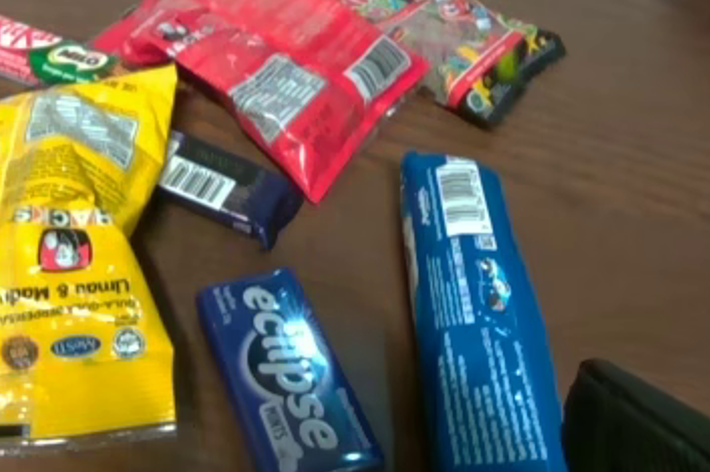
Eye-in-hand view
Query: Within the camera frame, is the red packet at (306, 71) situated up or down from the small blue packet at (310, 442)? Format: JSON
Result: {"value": "up"}
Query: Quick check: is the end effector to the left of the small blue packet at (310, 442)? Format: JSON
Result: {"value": true}
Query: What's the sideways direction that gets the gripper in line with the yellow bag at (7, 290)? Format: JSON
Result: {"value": "left"}
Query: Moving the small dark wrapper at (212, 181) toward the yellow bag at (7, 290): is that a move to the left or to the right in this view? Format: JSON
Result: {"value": "left"}
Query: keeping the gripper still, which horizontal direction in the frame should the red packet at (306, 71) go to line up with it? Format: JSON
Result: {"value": "left"}
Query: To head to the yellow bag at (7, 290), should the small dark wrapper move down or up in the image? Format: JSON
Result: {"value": "down"}
